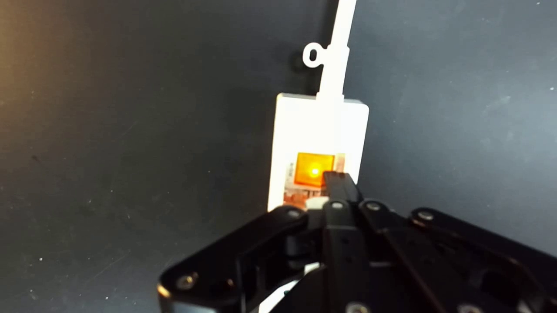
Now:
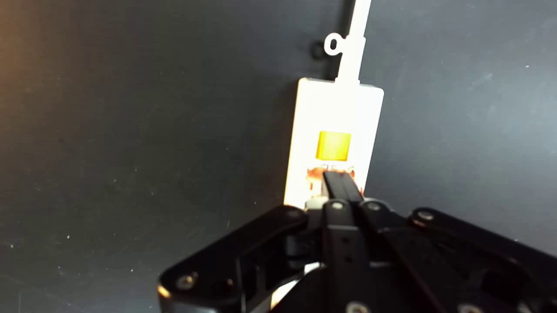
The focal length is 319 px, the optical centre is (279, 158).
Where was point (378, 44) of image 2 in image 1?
[378, 61]
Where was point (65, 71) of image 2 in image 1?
[38, 84]
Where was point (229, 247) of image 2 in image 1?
on the gripper
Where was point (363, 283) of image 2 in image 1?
on the gripper
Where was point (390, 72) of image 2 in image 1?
[391, 92]
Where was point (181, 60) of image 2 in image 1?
[160, 74]
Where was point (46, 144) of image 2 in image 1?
[19, 161]
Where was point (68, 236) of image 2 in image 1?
[40, 258]
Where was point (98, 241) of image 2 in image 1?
[72, 265]
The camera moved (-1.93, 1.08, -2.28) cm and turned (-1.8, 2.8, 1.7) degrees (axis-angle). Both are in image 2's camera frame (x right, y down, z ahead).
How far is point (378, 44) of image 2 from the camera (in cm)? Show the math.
Match in image 1: (378, 61)
Lens distortion: small
Without the rotation = (378, 61) rotated by (1.8, -2.8, -1.7) degrees = (359, 49)
Shift in x = 359 - 378 = -19 px
Pixels from centre = 359 - 279 = 80 px
Depth = (focal length * move right - pixels from centre * move ahead) / shift = (319 * (-1.93) - 80 * (-2.28)) / (-19) = (-615.67 - (-182.4)) / (-19) = -433.27 / (-19) = 22.8 cm
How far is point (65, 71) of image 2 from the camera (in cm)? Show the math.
Match in image 1: (38, 84)
Lens distortion: small
Without the rotation = (38, 84) rotated by (1.8, -2.8, -1.7) degrees = (8, 78)
Shift in x = 8 - 65 = -57 px
Pixels from centre = 8 - 279 = -271 px
Depth = (focal length * move right - pixels from centre * move ahead) / shift = (319 * (-1.93) - (-271) * (-2.28)) / (-57) = (-615.67 - 617.88) / (-57) = -1233.55 / (-57) = 21.6 cm
